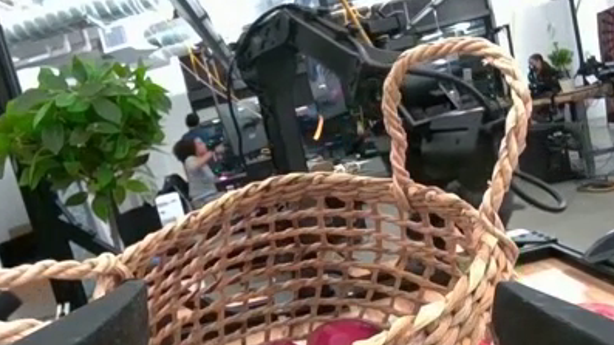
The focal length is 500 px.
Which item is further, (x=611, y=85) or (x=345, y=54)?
(x=611, y=85)

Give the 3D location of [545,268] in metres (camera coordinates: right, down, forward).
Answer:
(0.337, 0.137, 0.711)

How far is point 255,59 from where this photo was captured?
684 millimetres

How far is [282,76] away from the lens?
2.293ft

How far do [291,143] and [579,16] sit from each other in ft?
17.100

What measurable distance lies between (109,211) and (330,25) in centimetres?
35.6

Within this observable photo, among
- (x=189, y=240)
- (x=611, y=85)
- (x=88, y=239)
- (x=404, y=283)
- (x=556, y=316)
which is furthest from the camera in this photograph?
(x=611, y=85)

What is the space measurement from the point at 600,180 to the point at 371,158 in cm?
359.2

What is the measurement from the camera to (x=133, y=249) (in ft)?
1.146

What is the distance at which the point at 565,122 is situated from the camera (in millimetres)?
4478

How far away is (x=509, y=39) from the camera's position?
5.487 m

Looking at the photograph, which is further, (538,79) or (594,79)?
(538,79)

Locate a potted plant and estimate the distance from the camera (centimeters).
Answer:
(85, 127), 57.2 centimeters

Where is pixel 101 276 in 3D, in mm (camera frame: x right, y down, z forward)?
(-130, 66, 305)

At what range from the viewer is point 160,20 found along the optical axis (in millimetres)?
5162

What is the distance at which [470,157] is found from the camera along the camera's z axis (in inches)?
18.15

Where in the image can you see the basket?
(302, 336)

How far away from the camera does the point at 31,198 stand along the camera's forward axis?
0.679 meters

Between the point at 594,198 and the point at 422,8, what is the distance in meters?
2.821
